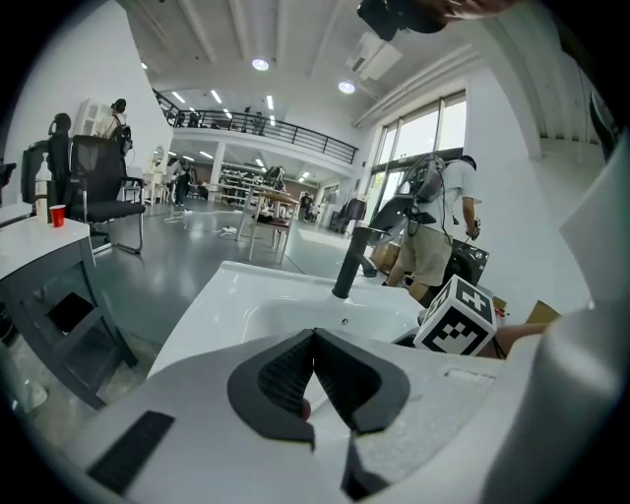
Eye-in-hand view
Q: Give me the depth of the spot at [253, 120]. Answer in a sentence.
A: I'd estimate 4.46 m.
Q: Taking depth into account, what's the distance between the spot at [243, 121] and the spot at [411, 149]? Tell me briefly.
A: Roughly 6.06 m in a straight line.
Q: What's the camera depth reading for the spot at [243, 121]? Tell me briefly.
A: Looks like 4.43 m.
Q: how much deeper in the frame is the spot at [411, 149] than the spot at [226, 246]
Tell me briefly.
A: 1.39 m more distance.
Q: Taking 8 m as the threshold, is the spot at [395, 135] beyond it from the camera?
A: Nope.
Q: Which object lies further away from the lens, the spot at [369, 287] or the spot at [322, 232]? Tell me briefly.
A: Farther: the spot at [322, 232]
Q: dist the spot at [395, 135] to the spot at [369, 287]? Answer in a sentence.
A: I get 5.44 m.
